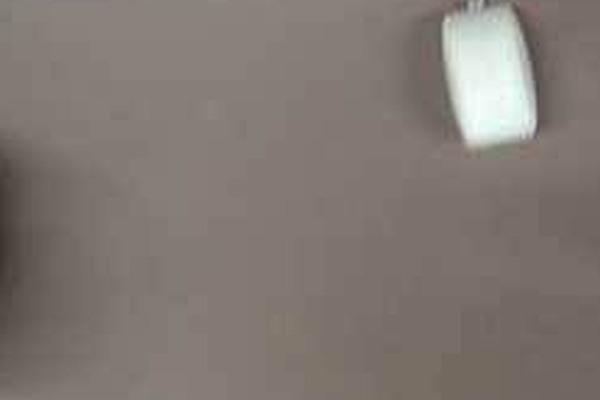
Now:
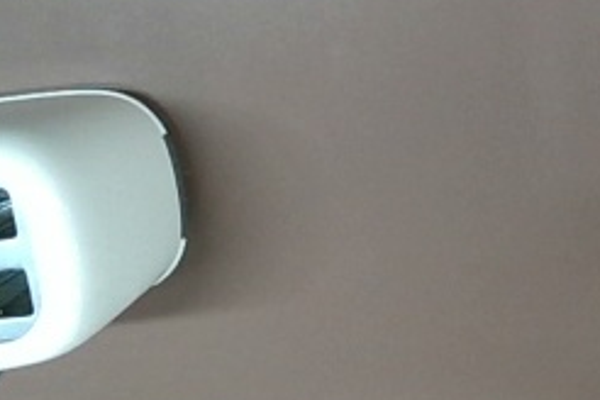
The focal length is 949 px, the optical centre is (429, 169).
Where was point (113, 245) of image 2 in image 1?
out of view
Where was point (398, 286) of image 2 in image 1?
out of view
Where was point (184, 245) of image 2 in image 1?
out of view
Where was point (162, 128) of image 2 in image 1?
out of view
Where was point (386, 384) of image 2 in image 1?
out of view
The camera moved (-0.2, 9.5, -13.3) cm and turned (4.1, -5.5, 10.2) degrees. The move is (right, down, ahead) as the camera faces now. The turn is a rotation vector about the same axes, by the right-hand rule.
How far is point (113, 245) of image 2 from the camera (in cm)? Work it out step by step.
In image 1: out of view, so can't triangulate
Depth: about 51.1 cm
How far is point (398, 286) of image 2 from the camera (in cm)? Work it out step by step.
In image 1: out of view, so can't triangulate
Depth: about 63.3 cm
